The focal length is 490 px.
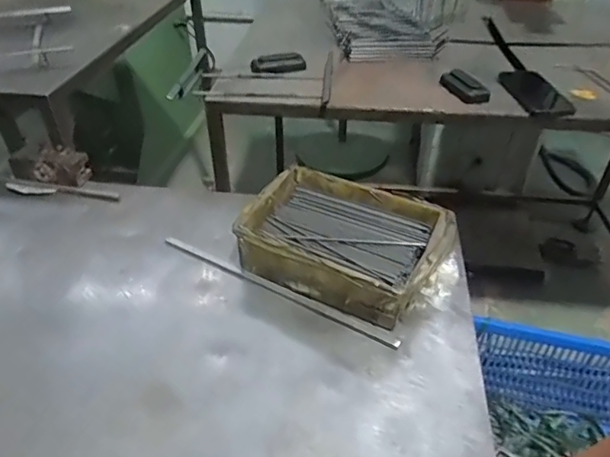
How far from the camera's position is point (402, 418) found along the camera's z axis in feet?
1.661

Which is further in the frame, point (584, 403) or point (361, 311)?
point (584, 403)

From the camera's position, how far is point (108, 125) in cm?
196.6

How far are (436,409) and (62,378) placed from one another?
0.401 m

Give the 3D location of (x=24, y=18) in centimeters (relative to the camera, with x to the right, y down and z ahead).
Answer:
(-59.3, -44.3, 102.6)

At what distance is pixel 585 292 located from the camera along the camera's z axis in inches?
64.32

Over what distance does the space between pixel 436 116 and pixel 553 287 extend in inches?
41.25

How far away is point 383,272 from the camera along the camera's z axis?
1.957ft

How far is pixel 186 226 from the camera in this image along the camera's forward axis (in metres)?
0.728

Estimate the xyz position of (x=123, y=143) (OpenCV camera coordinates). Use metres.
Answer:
(-0.754, -0.352, 2.017)

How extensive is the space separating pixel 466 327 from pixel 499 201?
1365mm

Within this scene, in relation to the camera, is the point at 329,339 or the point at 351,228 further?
the point at 351,228

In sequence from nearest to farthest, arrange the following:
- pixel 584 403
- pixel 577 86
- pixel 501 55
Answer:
pixel 577 86, pixel 501 55, pixel 584 403

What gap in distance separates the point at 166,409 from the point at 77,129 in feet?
5.721

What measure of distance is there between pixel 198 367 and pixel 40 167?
0.500 meters

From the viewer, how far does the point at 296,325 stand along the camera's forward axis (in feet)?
1.950

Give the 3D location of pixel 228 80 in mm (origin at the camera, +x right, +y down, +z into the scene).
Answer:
(-148, -286, 938)

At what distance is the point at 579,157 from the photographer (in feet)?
6.926

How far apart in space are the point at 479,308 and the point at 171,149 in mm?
1343

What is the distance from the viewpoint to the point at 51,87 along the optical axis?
0.807 meters

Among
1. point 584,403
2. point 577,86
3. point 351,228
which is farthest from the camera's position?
point 584,403

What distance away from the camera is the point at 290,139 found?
205.1 cm

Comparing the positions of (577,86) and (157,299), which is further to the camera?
(577,86)
